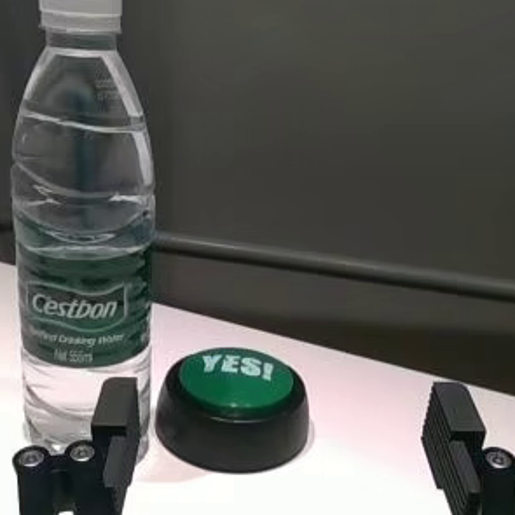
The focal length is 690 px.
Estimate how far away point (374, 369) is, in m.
0.470
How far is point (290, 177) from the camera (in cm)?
91.6
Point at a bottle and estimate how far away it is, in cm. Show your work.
Pixel: (84, 201)
Endpoints: (14, 217), (152, 217)
Size in the image = 152 - 14 = 138 px
Physical size ≈ 5.7 cm
Distance from the camera = focal length * physical size / size in the image = 690 * 5.7 / 138 = 28.5 cm
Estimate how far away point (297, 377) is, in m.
0.389
